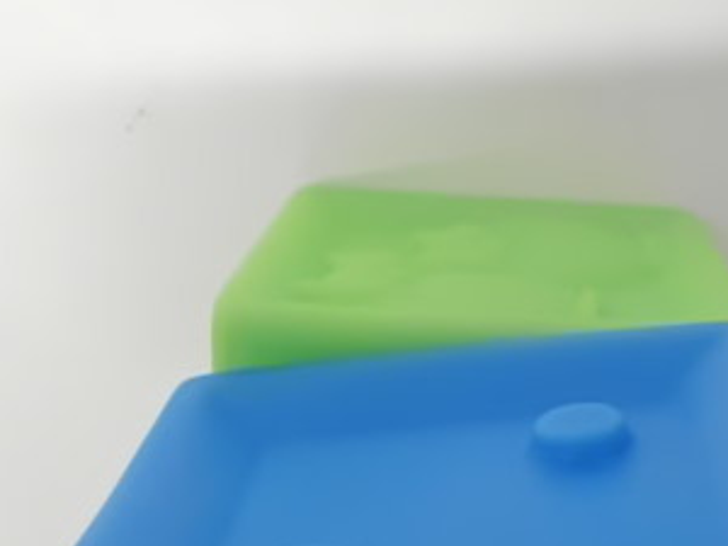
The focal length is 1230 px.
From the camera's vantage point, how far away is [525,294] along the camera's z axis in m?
0.124

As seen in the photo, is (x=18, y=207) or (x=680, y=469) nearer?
(x=680, y=469)

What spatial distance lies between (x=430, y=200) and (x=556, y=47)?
2.5 cm

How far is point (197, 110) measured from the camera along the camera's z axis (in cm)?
16.3

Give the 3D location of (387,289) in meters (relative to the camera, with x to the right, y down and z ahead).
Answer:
(0.002, 0.002, 0.125)

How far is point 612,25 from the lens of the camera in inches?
6.05

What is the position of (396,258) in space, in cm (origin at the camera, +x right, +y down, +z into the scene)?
(0.4, -0.2, 13.5)

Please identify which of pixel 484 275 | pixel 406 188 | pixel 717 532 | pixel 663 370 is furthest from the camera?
pixel 406 188

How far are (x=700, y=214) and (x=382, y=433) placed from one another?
0.242 ft

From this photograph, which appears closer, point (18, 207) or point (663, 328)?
point (663, 328)

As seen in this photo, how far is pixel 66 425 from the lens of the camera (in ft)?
0.580

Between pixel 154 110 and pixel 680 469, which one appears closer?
pixel 680 469

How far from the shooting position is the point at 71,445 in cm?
17.7

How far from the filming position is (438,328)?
0.116 metres

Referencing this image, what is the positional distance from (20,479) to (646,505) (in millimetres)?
118

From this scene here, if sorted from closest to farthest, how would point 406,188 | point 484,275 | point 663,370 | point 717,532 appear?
point 717,532
point 663,370
point 484,275
point 406,188

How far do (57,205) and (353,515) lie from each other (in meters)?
0.093

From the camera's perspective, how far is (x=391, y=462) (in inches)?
3.79

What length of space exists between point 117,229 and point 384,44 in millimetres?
43

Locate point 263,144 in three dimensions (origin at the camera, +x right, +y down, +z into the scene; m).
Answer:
(-0.013, -0.017, 0.163)

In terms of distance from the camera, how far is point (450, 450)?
9.8 centimetres

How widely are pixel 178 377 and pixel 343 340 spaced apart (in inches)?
2.45

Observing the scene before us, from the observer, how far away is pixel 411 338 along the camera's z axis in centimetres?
11.6
